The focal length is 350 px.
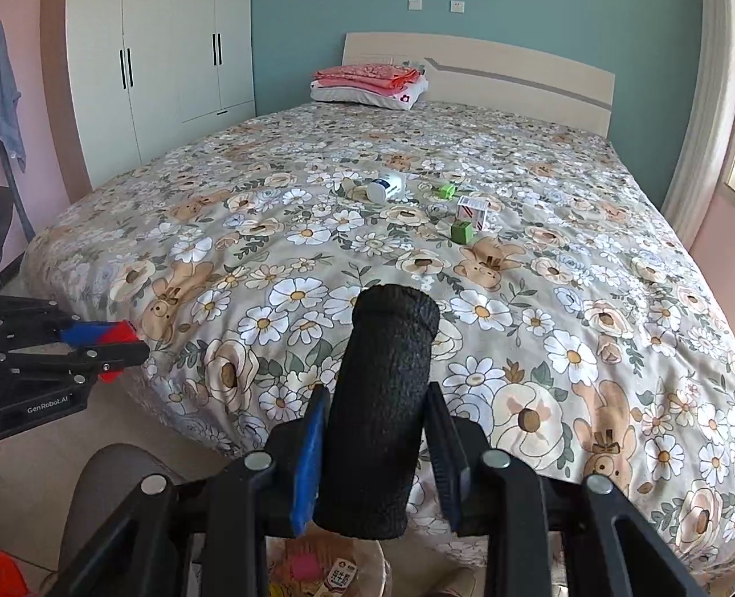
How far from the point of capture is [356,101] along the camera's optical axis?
1.813 metres

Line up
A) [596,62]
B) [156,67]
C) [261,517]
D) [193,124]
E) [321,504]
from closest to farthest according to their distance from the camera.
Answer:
[261,517] < [321,504] < [596,62] < [156,67] < [193,124]

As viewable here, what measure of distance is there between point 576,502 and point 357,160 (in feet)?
3.168

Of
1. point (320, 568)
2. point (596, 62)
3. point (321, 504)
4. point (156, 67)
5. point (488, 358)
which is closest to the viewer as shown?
point (321, 504)

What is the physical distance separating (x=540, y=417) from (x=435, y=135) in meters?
1.199

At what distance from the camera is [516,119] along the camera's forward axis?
168.3 cm

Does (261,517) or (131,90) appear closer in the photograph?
(261,517)

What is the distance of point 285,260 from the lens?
0.516 m

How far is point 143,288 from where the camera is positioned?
1.524ft

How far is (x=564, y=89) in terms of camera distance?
1.577 m

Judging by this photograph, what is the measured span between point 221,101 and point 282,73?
1.749 ft

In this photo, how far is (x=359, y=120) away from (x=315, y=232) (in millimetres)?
1119

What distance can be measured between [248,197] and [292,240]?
228 mm

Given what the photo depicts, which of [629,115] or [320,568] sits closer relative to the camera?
[320,568]

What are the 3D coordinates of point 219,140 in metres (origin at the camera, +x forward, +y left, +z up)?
(1.237, 0.608, 0.650)

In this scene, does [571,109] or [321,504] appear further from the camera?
[571,109]

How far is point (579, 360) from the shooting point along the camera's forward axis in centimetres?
35.9

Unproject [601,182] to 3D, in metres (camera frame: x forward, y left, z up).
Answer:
(0.957, -0.801, 0.410)

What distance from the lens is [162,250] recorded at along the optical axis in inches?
21.55

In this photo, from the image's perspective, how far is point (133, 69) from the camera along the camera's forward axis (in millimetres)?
1447

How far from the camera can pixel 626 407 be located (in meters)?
0.309

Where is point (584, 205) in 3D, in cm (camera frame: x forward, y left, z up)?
(76.4, -56.3, 24.7)

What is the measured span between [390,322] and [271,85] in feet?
9.922
